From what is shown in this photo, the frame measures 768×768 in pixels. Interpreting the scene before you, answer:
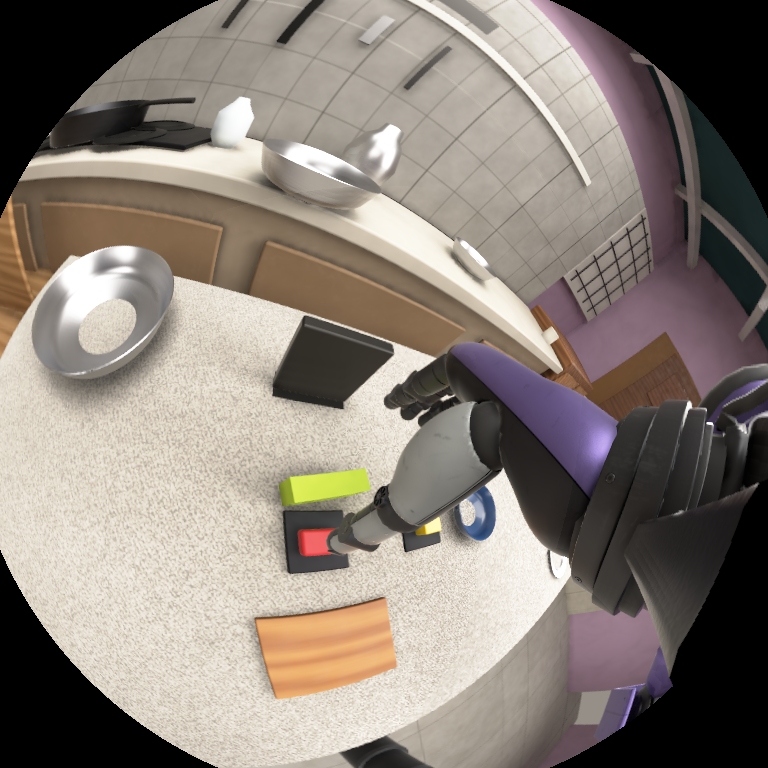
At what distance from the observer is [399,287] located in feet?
2.621

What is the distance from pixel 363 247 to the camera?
1.982ft

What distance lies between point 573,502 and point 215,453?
405 millimetres

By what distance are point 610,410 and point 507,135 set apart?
2793mm

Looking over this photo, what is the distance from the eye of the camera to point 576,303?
7.457 feet

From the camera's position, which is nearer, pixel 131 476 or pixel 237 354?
pixel 131 476

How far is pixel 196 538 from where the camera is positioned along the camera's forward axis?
0.751ft

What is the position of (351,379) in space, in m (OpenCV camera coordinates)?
(-0.055, -0.008, 0.428)

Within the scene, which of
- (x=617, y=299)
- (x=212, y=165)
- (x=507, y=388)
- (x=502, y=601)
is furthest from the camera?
(x=617, y=299)

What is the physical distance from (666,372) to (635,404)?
538 mm

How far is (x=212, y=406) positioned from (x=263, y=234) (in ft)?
1.637

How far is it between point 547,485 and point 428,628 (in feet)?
1.664

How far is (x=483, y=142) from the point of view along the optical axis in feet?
2.322

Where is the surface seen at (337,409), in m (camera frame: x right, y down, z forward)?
(-0.090, 0.049, 0.482)

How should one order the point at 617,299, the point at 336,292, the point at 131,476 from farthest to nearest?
the point at 617,299 > the point at 336,292 > the point at 131,476

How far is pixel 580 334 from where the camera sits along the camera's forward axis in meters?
2.598

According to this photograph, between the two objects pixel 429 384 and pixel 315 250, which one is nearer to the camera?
pixel 429 384

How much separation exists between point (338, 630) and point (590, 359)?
3548 millimetres

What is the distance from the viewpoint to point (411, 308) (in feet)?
2.809

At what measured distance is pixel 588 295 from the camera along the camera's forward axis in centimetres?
203.3

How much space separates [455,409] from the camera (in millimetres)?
134

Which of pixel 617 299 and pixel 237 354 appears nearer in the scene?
pixel 237 354

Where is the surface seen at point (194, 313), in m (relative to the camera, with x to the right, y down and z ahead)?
(-0.370, -0.137, 0.381)
